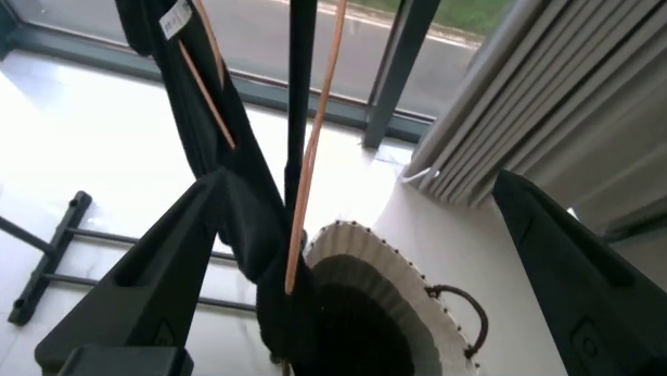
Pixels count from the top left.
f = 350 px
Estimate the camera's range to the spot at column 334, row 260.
Approx. 0.851 meters
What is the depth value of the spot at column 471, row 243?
Approx. 1.222 meters
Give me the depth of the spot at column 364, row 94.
Approx. 1.320 meters
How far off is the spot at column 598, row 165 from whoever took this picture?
Approx. 1.046 meters
